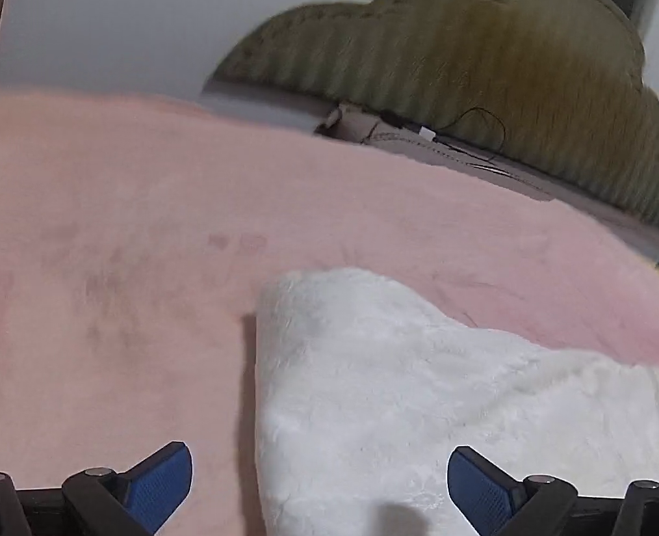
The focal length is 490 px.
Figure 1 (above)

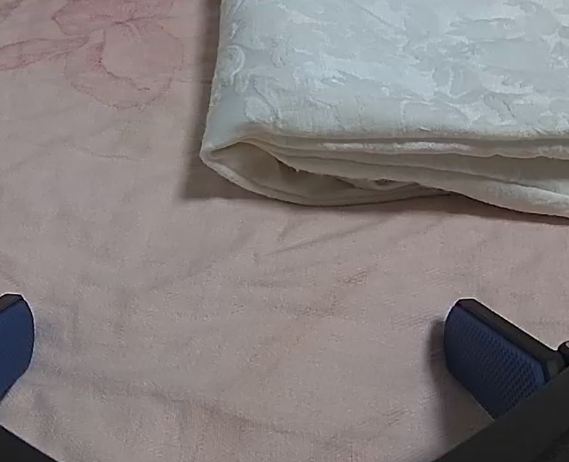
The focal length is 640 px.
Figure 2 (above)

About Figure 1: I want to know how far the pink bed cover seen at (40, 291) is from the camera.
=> 21.1 centimeters
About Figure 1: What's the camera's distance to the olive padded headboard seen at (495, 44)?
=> 136.0 centimeters
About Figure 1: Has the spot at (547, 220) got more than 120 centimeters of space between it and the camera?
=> no
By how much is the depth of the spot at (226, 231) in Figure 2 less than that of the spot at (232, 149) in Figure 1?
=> 31.9 centimeters
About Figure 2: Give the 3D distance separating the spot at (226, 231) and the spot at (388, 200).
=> 4.5 centimeters
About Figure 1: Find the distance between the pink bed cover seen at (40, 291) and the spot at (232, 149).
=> 30.6 centimeters
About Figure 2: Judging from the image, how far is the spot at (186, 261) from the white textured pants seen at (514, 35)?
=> 13.9 centimeters
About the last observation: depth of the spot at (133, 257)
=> 15.7 centimeters
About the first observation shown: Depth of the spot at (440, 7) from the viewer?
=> 128.7 centimeters
